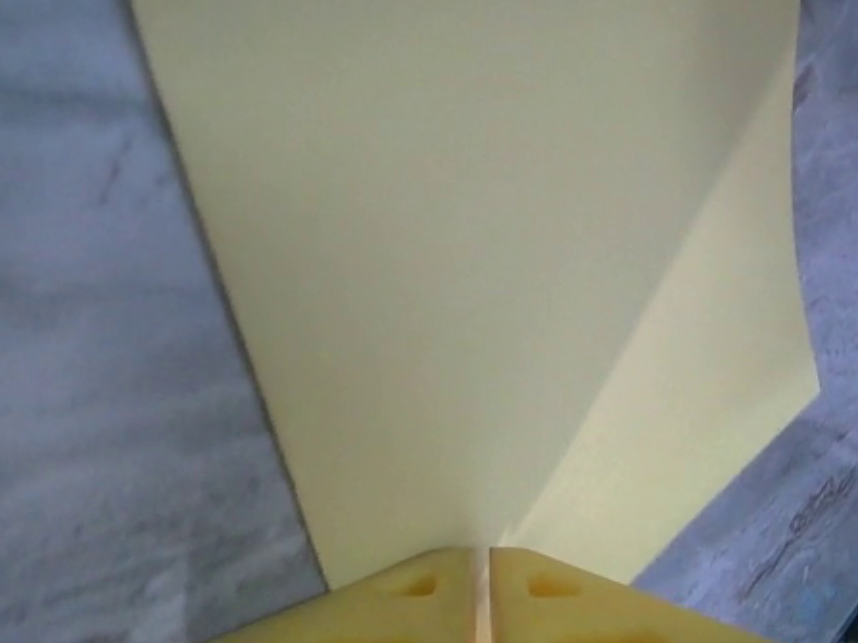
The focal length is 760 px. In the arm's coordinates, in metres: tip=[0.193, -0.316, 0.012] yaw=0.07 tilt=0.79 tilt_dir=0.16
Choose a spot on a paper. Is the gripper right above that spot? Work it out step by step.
Paper: at (475, 83)
Going straight down, the gripper lands at: (462, 581)
Offset right in the image: about 0.002 m
Offset up in the image: about 0.060 m
Image right, in the arm's axes = (cos(yaw), sin(yaw)) = (cos(0.07), sin(0.07)) = (0.998, 0.070)
Image up, in the arm's axes = (-sin(yaw), cos(yaw)) = (-0.070, 0.998)
Move = offset right * image right + offset up * image up = 0.002 * (0.998, 0.070) + 0.060 * (-0.070, 0.998) = (-0.002, 0.060) m
Goal = tip + move = (0.193, -0.316) + (-0.002, 0.060) = (0.191, -0.256) m
Distance to move = sqrt((-0.002)^2 + 0.060^2) = 0.060 m
Lined up (within 0.02 m)? 0.060 >= 0.02, so no
